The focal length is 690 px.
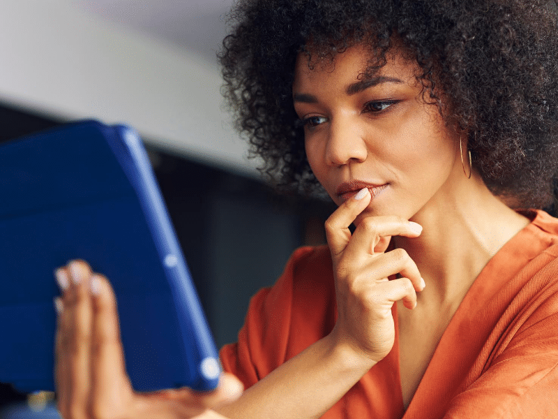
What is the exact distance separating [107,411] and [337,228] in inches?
17.7

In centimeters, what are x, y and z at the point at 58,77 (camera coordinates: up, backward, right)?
(82, -431, -137)

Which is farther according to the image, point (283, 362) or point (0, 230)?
point (283, 362)

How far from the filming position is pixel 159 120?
518 centimetres

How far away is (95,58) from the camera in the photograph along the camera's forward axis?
4.61 meters

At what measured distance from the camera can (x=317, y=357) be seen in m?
0.88

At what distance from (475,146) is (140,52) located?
4291 millimetres

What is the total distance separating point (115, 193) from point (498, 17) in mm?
700

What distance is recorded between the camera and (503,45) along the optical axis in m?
1.01

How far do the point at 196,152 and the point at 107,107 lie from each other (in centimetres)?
107

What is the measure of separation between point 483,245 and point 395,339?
192 millimetres

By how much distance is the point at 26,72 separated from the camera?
4.09 m

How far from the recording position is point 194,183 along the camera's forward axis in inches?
242

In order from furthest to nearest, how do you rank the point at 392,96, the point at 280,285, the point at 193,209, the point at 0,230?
the point at 193,209
the point at 280,285
the point at 392,96
the point at 0,230

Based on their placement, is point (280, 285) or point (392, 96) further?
point (280, 285)

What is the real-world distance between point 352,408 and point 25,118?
3.69 meters

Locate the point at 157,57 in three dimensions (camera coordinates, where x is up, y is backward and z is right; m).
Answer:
(1.14, -5.19, -0.91)

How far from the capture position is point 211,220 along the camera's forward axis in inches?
245

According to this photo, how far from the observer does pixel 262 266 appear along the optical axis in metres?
6.93

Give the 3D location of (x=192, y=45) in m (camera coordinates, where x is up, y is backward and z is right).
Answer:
(1.24, -5.27, -0.66)

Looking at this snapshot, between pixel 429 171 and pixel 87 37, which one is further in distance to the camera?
pixel 87 37

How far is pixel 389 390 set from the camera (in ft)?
3.34

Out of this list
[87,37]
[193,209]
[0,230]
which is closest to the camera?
[0,230]
